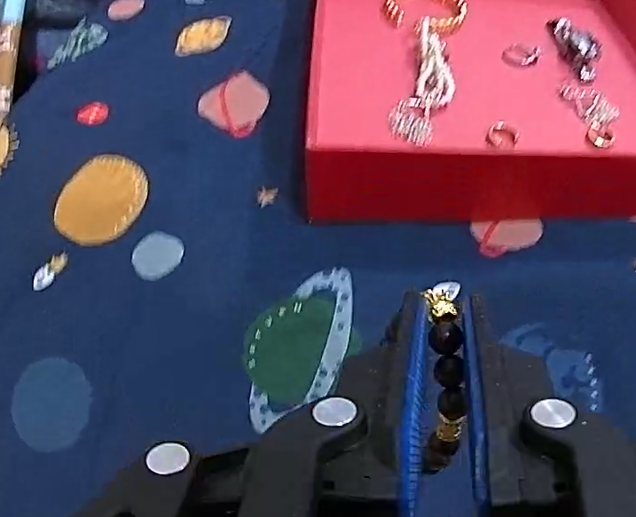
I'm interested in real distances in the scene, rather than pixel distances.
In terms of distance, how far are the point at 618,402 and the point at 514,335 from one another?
0.179ft

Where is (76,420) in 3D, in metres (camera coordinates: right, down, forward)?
(-0.100, 0.068, 0.201)

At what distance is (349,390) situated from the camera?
0.10 m

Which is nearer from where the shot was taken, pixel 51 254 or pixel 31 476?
pixel 31 476

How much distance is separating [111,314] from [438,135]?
19.0cm

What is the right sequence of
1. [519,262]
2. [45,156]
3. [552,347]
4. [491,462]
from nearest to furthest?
[491,462], [552,347], [519,262], [45,156]

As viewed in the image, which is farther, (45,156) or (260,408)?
(45,156)

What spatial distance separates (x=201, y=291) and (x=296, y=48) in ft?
0.59

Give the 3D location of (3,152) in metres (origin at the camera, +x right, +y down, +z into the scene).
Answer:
(-0.191, -0.051, 0.282)

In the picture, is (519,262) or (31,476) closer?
(31,476)

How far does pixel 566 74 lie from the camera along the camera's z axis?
0.32m

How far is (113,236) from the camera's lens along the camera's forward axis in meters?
0.25

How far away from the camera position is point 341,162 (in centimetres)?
21.8

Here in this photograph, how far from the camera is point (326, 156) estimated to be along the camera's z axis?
8.48 inches

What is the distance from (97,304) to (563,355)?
0.20 metres

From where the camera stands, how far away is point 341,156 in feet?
0.70

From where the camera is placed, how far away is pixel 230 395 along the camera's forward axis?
210mm

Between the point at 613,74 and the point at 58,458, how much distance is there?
39.0 cm

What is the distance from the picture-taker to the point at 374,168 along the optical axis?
0.721ft

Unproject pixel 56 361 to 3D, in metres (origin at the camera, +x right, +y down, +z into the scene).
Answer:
(-0.114, 0.047, 0.215)

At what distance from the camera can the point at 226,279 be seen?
238 millimetres

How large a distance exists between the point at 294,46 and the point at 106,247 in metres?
0.18

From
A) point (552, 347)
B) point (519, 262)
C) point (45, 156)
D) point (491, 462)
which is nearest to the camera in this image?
point (491, 462)
